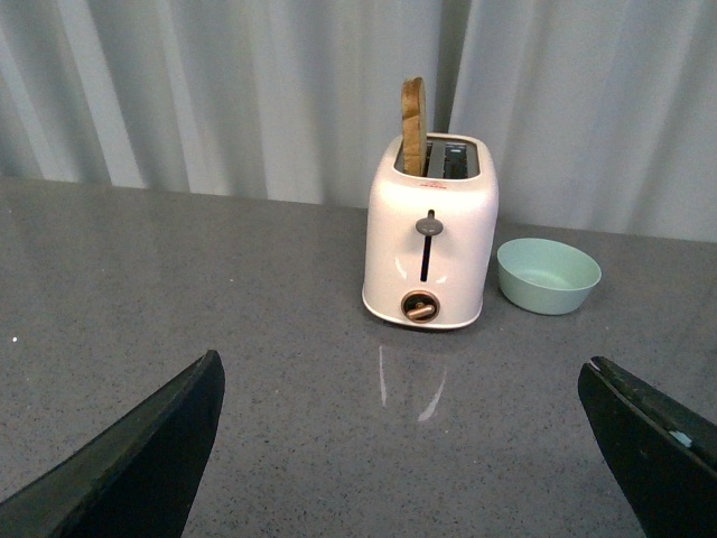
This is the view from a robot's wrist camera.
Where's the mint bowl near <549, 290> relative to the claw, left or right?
right

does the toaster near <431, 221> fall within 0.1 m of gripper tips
no

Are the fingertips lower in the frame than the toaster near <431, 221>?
yes

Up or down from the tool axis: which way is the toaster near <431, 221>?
down

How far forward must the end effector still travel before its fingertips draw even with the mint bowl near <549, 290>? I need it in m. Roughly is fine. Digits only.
0.34

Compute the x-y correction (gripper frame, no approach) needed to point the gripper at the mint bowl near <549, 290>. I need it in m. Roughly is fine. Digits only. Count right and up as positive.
(0.20, -0.19)

